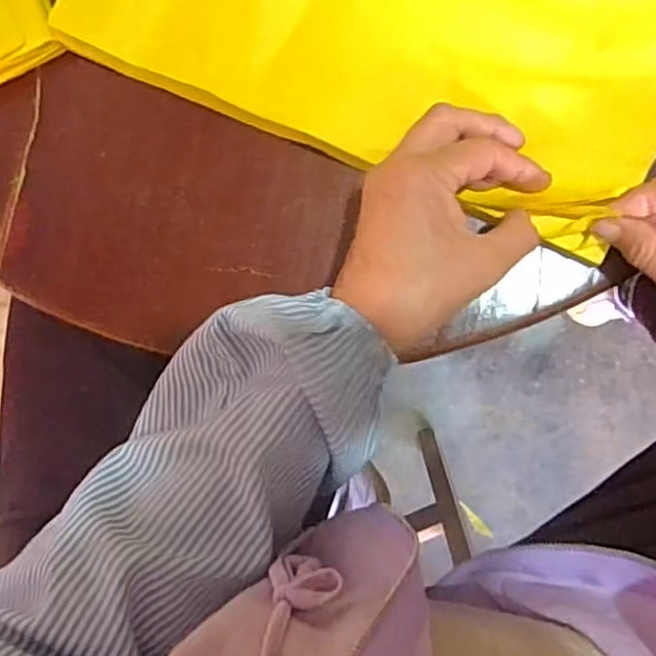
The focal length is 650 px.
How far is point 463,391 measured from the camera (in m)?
0.89

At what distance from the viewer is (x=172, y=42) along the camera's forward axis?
373 millimetres

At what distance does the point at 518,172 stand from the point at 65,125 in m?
0.28

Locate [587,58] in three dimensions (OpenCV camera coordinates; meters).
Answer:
(0.145, -0.154, 0.355)

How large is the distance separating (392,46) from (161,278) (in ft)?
0.65

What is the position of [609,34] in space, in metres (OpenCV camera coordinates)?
(0.157, -0.167, 0.353)

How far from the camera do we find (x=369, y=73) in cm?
36.8

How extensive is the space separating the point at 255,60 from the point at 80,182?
0.443 feet

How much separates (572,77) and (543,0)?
0.157ft

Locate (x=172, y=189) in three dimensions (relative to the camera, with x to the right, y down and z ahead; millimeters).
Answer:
(-98, -91, 399)

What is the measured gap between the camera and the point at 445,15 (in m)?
0.36

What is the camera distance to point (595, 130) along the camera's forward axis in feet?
1.17

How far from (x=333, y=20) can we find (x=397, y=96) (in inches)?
2.34

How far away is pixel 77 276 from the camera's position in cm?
40.3

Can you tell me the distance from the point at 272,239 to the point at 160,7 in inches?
6.07

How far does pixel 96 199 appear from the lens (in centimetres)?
40.0

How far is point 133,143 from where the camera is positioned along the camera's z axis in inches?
15.59

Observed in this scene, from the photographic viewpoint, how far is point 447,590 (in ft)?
1.07
